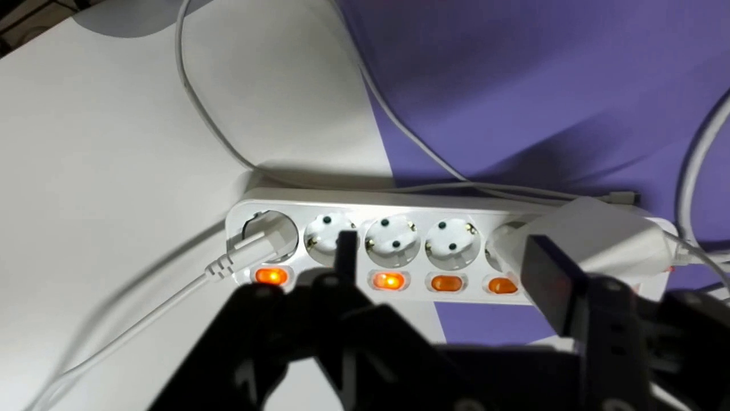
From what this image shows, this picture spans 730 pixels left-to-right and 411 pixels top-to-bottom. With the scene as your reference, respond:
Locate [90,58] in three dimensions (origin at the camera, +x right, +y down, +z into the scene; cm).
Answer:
(-19.2, -10.4, 29.1)

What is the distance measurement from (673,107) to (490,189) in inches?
5.72

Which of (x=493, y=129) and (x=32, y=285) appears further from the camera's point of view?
(x=32, y=285)

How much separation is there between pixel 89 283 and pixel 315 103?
0.771ft

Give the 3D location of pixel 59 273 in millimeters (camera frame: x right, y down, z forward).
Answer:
(-247, 53, 336)

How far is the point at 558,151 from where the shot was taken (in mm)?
314

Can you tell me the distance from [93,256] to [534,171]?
0.350m

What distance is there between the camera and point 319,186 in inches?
12.55

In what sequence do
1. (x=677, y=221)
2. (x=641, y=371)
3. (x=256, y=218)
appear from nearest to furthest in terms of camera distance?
(x=641, y=371), (x=256, y=218), (x=677, y=221)

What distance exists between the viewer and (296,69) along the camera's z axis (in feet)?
0.968

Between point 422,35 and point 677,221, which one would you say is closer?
point 422,35

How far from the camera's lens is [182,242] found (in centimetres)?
33.0

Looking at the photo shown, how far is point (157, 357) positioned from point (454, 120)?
31.6 centimetres

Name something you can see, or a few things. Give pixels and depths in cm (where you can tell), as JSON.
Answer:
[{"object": "extension cable", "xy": [419, 200]}, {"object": "purple sheet", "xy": [541, 85], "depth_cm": 30.0}, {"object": "white plug", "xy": [251, 251], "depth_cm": 26.8}, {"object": "white adapter", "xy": [592, 239], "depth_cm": 23.0}]

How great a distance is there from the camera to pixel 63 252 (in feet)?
1.085

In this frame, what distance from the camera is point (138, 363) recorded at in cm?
36.2

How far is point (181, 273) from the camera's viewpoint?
13.28 inches

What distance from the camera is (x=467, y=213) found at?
0.284 metres
